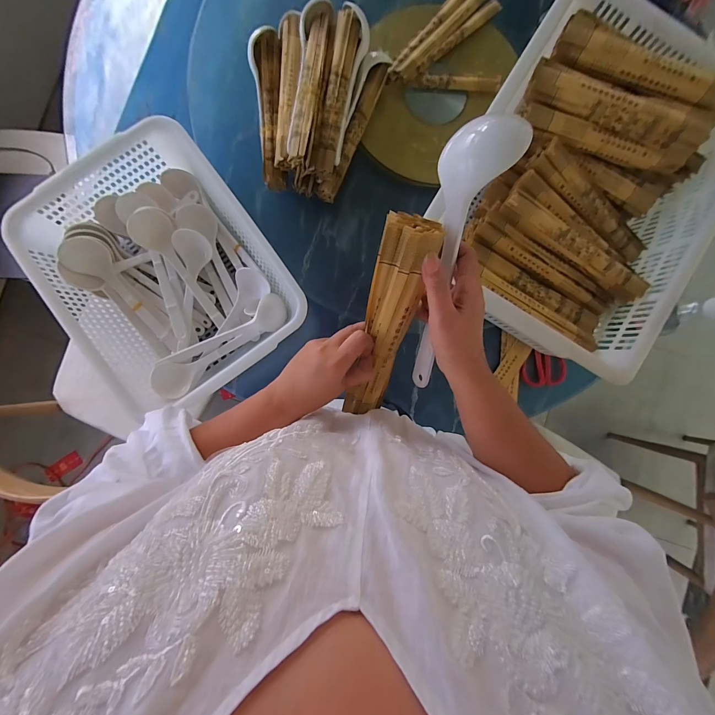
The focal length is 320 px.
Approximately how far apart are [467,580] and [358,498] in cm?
8.6

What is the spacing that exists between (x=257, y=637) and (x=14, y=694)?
0.103 m

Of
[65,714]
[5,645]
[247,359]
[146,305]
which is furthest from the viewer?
[146,305]

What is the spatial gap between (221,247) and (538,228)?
0.580 m

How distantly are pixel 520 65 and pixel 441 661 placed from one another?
0.717m

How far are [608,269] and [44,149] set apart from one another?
164.5 centimetres

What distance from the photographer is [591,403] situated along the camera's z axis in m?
1.498

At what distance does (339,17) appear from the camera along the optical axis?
21.58 inches

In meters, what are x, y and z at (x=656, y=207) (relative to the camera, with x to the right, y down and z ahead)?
(0.578, -0.290, 0.623)

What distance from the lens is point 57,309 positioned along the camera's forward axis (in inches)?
20.50

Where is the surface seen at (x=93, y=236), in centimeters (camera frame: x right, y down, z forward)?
(-46.7, -21.4, 57.0)

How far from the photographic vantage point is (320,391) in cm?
33.0

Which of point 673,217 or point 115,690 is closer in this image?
point 115,690

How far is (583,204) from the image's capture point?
0.553 meters

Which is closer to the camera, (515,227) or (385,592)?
(385,592)

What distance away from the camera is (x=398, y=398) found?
2.215 feet

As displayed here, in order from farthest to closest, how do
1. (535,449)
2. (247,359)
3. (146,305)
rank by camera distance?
1. (146,305)
2. (247,359)
3. (535,449)

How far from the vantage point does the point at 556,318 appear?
53.7 cm

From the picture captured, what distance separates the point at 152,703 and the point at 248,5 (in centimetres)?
102.1

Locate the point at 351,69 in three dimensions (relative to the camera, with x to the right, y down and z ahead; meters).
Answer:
(-0.011, -0.497, 0.556)

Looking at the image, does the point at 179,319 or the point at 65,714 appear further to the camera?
the point at 179,319

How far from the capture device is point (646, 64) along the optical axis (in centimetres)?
48.7

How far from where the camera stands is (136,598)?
0.170 metres
